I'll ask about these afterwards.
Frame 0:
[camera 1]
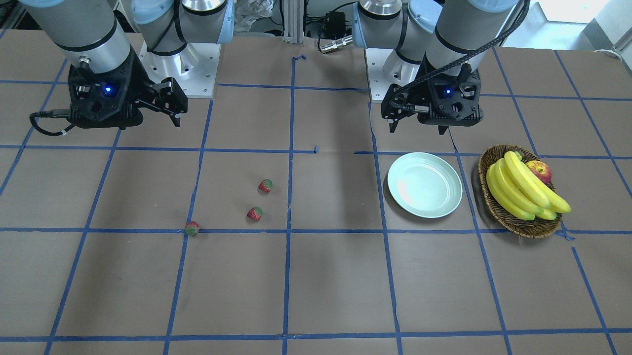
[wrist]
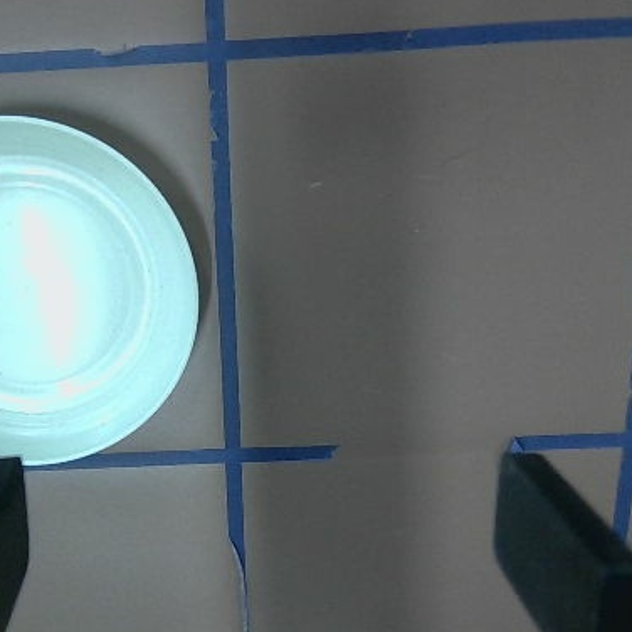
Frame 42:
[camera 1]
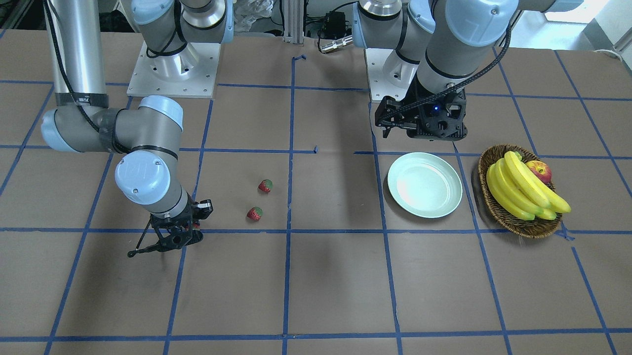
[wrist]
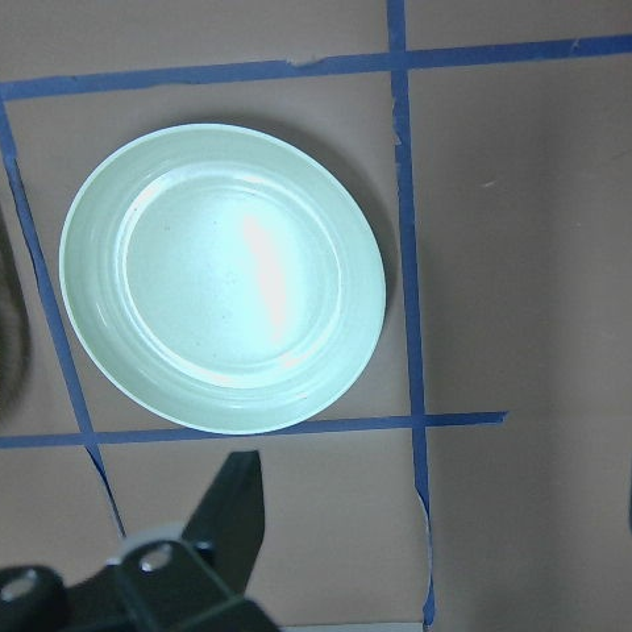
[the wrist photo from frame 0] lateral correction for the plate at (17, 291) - Left.
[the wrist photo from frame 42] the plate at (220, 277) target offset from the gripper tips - 5 inches to the left / 1 inch up / 9 inches forward.
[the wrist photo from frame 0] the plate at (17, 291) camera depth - 17 inches.
